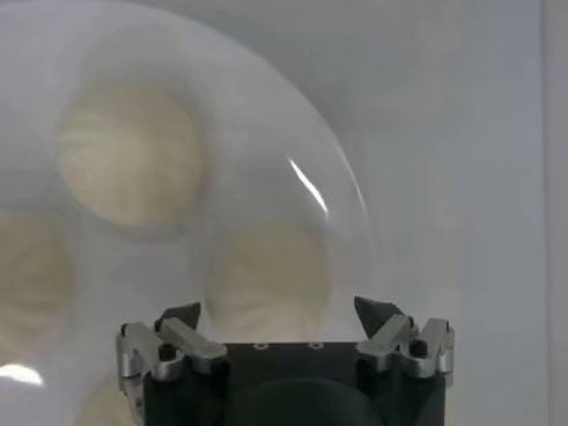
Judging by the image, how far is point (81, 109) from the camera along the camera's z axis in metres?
0.205

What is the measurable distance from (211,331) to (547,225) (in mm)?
329

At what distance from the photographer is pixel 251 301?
24.4 centimetres

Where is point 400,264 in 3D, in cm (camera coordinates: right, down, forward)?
(9.0, 4.0, 30.1)

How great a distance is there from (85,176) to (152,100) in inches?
2.29

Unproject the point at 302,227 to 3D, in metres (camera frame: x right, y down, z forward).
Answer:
(0.012, 0.010, 0.256)

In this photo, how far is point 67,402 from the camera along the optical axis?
0.199 metres

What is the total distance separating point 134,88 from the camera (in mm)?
214

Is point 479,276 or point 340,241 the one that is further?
point 479,276

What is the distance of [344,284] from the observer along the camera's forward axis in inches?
10.32

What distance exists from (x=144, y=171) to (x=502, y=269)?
0.313 meters

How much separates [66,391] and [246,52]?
0.219 m

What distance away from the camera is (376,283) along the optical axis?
0.291m

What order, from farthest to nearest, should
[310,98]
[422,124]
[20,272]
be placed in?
[422,124] → [310,98] → [20,272]

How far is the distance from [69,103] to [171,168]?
64mm

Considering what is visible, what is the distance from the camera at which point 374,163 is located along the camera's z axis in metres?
0.296

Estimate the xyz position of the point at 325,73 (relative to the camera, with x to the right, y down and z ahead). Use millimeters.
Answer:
(30, -102, 283)

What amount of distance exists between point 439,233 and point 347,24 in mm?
179

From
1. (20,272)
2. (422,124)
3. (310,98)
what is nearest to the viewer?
(20,272)

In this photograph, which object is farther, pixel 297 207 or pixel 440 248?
pixel 440 248

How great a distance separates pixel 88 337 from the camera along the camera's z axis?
0.672ft

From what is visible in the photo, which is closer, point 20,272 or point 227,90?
point 20,272

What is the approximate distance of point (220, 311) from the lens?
0.236 meters
